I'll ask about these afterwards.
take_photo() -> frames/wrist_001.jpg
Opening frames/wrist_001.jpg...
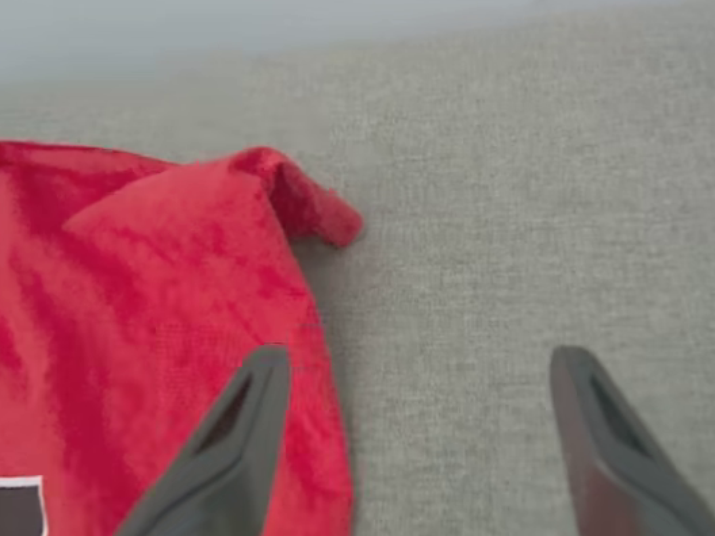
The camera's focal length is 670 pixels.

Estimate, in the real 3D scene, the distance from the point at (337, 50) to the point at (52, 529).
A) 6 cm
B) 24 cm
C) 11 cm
B

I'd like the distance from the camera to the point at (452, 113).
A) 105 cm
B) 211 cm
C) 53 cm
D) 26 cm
D

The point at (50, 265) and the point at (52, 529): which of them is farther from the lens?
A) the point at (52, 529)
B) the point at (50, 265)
B

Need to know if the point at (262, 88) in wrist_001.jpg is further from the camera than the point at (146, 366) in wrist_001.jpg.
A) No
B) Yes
B

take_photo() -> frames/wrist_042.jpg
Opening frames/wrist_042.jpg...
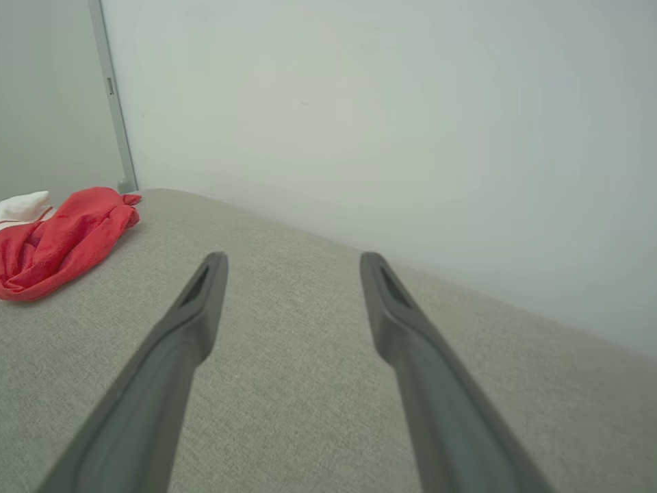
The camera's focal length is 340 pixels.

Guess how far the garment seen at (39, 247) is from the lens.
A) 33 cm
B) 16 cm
A

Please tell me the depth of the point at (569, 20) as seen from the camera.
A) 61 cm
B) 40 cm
B

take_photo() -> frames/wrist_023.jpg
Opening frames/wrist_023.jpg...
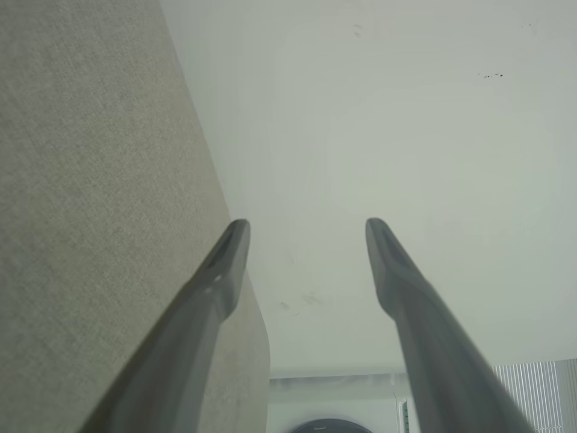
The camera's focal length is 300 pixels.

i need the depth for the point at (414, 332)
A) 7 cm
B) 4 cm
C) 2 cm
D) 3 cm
A

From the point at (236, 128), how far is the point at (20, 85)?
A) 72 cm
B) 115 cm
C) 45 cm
C

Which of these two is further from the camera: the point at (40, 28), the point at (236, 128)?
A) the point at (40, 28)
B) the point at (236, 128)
B

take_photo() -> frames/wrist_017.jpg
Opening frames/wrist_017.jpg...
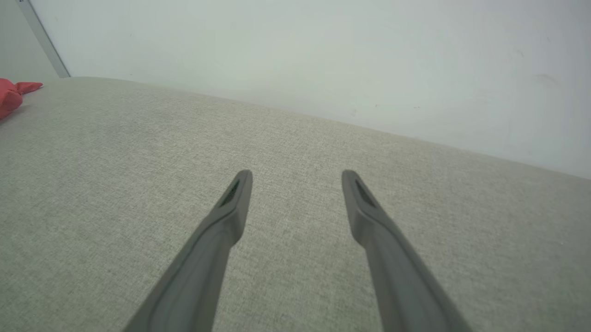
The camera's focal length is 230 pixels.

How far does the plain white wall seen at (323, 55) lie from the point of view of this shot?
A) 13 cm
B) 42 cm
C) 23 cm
B

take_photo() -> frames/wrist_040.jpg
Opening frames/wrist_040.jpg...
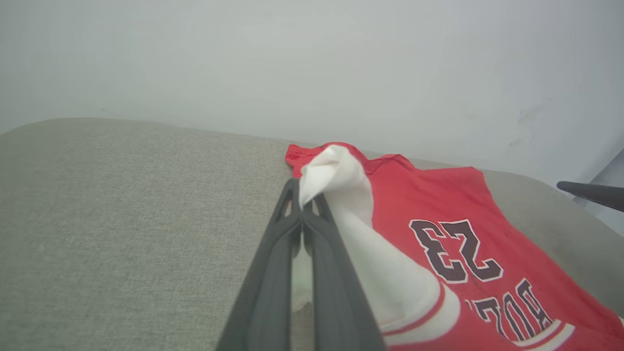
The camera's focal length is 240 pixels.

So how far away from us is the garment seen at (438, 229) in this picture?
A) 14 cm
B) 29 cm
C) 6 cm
B

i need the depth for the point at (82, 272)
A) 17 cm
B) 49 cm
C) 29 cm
A

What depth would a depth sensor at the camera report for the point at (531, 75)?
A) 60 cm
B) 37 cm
A

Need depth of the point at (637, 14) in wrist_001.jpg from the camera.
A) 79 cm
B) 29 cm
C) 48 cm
B

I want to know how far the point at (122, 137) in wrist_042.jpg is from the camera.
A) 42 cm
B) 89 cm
B

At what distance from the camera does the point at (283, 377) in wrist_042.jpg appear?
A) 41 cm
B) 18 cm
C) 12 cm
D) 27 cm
D

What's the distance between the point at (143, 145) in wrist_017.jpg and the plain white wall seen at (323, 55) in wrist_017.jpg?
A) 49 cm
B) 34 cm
B

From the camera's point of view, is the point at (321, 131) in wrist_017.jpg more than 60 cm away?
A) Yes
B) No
B

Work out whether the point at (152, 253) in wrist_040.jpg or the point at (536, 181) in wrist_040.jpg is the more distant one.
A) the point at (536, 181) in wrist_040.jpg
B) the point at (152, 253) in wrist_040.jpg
A

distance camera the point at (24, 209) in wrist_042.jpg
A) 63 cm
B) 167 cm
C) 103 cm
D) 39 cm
D

